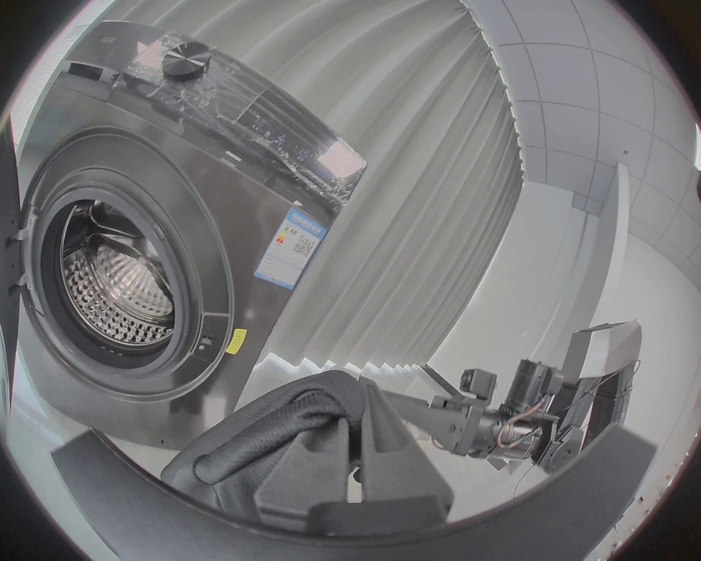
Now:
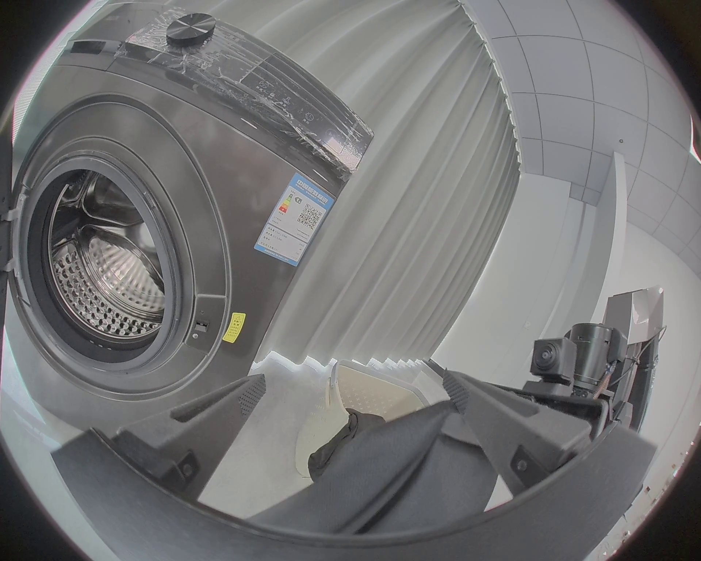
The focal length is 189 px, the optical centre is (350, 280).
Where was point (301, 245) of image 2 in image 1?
[296, 271]
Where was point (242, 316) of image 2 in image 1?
[243, 331]
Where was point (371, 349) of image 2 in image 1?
[368, 353]
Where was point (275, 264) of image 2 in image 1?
[272, 288]
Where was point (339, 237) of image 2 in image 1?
[338, 246]
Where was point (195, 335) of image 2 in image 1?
[201, 347]
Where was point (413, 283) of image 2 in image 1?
[411, 290]
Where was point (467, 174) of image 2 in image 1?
[469, 183]
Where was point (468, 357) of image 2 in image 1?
[464, 363]
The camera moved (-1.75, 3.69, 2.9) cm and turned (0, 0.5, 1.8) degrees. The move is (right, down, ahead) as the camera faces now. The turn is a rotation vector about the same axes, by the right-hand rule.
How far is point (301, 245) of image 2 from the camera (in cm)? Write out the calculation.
In image 1: (296, 271)
Lens distortion: small
Corrected for the turn = (296, 271) rotated by (0, -0.5, -1.8) degrees = (294, 273)
Shift in y = 273 - 245 = 28 px
Pixels from centre = 273 - 280 = -7 px
Depth = (focal length · move down - pixels from centre · move ahead) / shift = (189 · 3.69 - (-7) · 2.9) / 28 = (697.41 - (-20.3)) / 28 = 717.71 / 28 = 25.6 cm
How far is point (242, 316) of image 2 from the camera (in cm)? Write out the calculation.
In image 1: (243, 331)
Lens distortion: too large to triangulate
Depth by eye ≈ 24.8 cm
